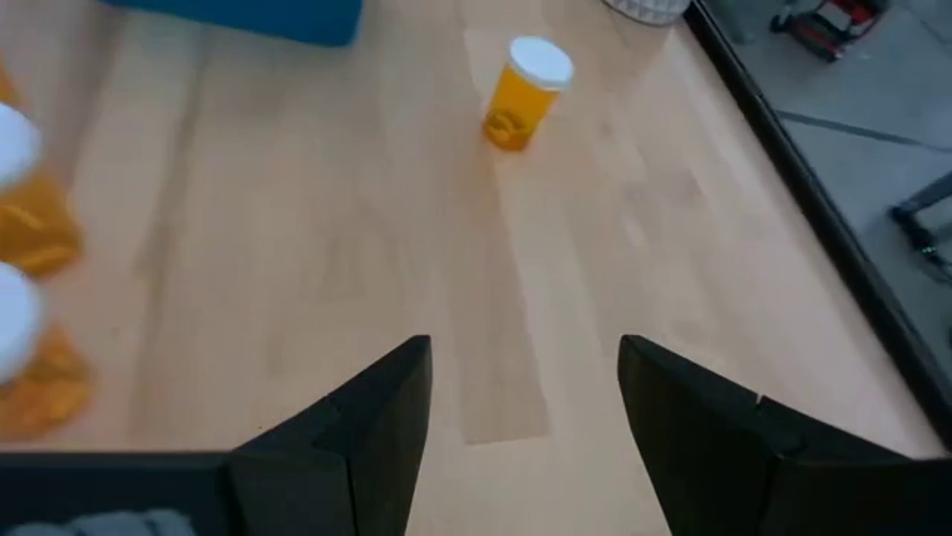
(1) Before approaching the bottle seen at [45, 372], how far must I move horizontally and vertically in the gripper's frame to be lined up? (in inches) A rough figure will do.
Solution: left 7 inches, down 2 inches
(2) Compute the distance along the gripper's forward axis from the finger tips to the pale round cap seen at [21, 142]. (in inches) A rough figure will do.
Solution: 3 inches
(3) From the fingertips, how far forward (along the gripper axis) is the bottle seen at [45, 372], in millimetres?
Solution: 61 millimetres
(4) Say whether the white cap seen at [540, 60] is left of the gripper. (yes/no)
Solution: no
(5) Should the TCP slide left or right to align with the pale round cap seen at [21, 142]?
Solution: left
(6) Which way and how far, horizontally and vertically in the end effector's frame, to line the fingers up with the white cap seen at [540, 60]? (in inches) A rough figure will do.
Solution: right 1 inch, up 3 inches
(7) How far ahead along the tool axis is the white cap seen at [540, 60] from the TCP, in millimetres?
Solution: 240 millimetres
